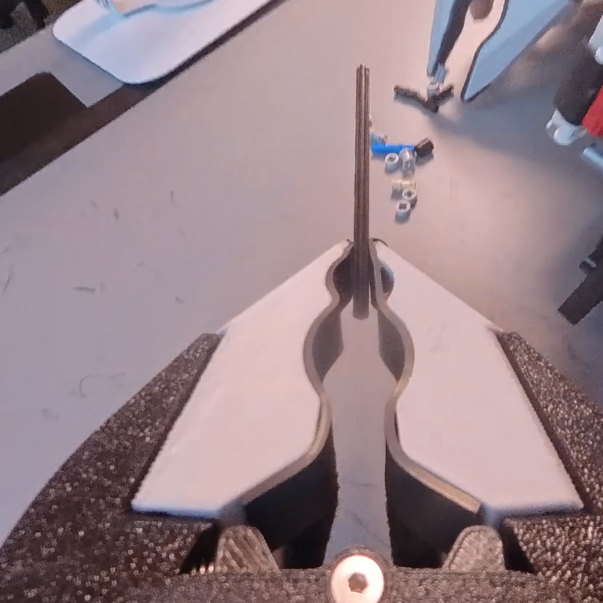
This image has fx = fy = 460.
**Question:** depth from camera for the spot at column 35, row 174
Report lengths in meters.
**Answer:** about 0.325 m

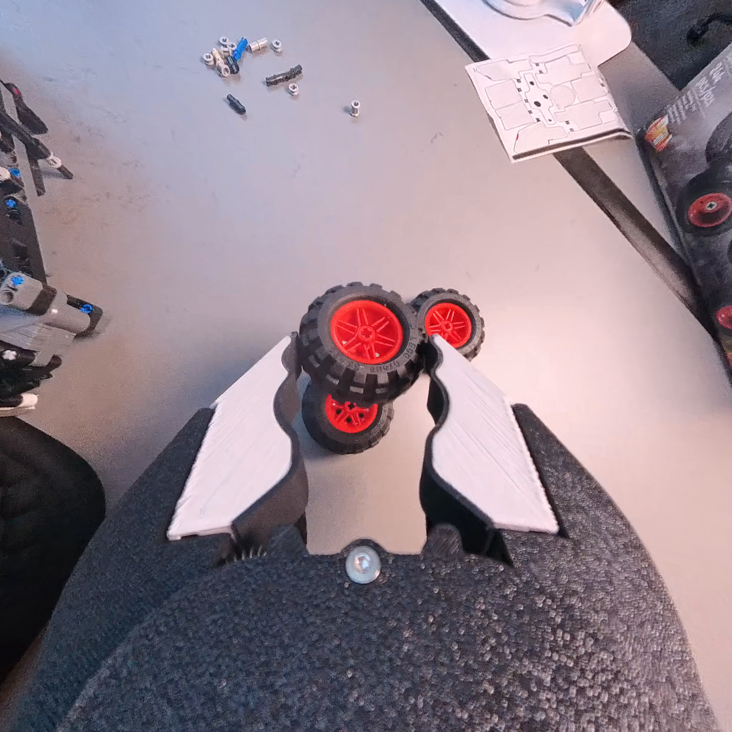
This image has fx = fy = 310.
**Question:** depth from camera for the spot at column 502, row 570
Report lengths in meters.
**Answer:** about 0.051 m

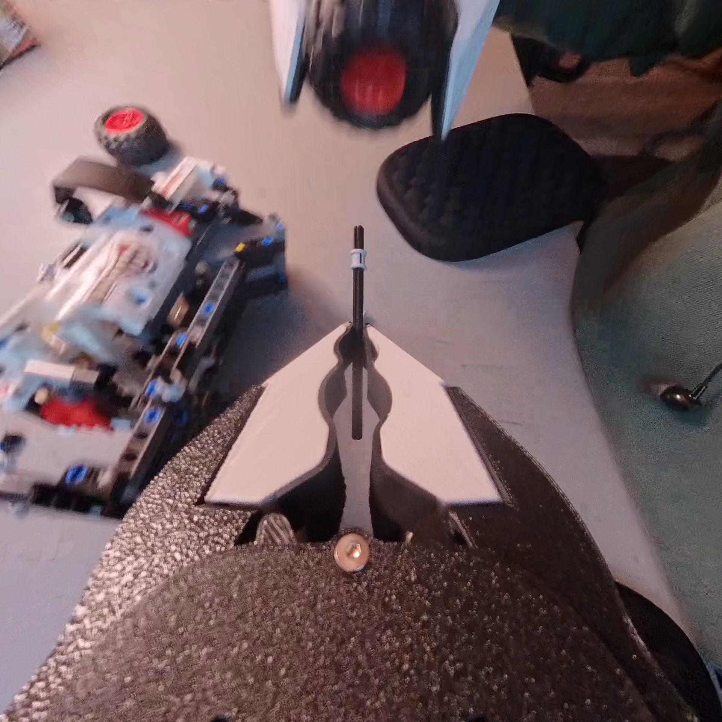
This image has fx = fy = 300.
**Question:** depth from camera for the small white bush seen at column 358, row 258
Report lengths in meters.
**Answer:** about 0.137 m

